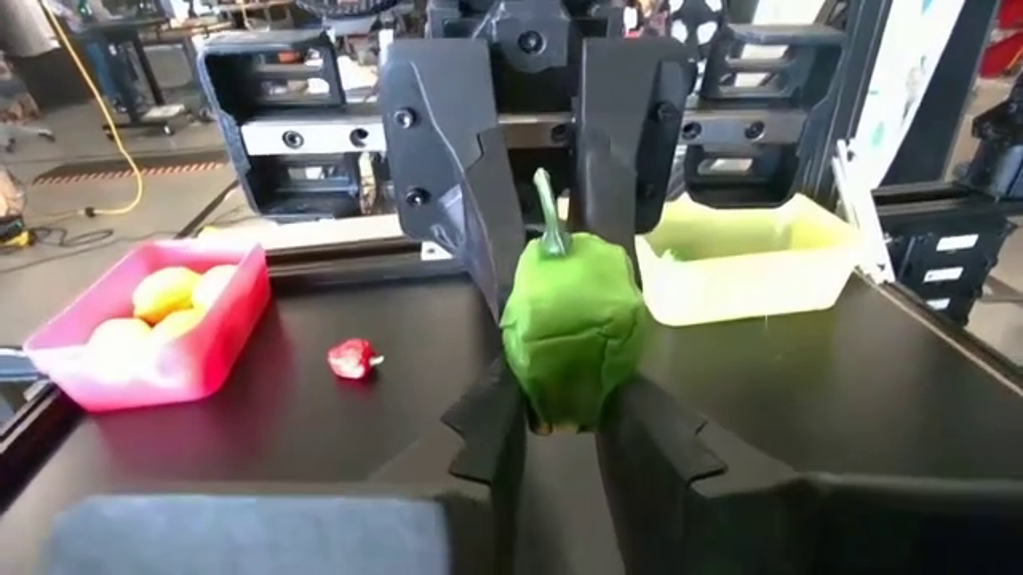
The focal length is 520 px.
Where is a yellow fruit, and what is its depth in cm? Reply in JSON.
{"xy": [162, 296], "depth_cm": 47.2}
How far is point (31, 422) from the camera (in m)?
0.381
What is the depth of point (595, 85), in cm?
13.0
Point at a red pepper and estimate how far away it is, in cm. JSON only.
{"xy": [354, 358], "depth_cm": 42.0}
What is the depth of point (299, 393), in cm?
41.3
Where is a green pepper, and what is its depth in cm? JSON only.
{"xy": [573, 318], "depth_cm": 8.6}
